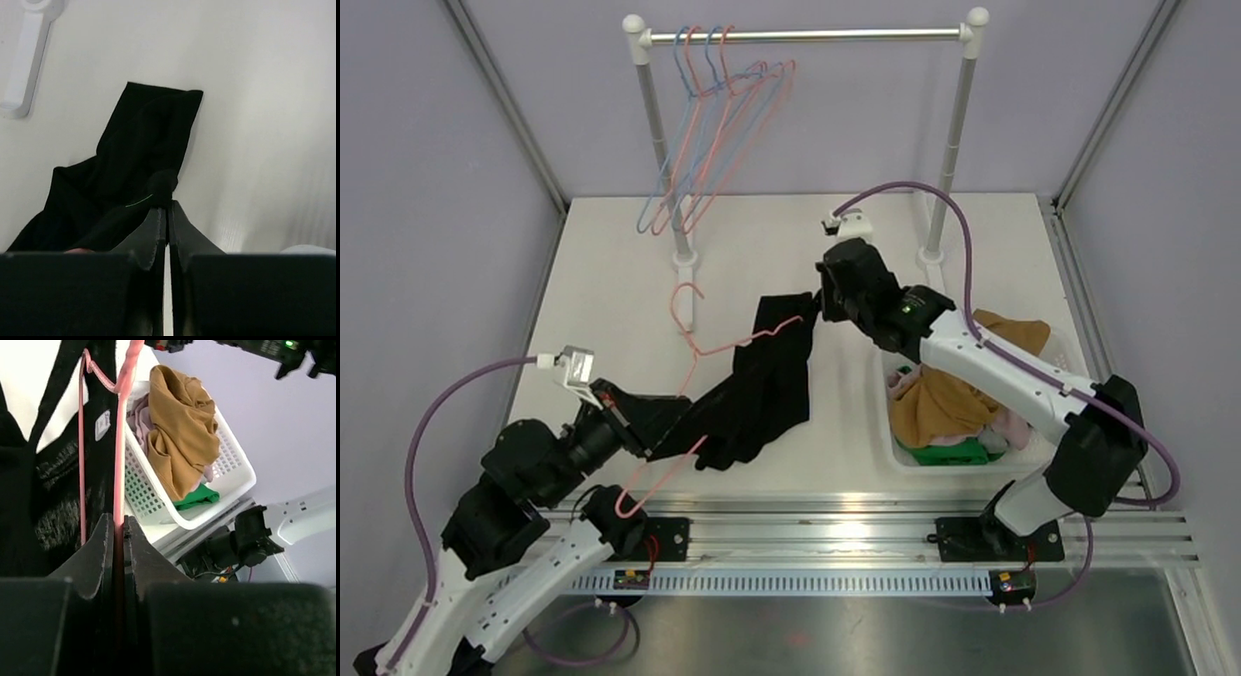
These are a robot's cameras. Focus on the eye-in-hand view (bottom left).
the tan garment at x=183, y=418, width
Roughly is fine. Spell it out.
Five inches.
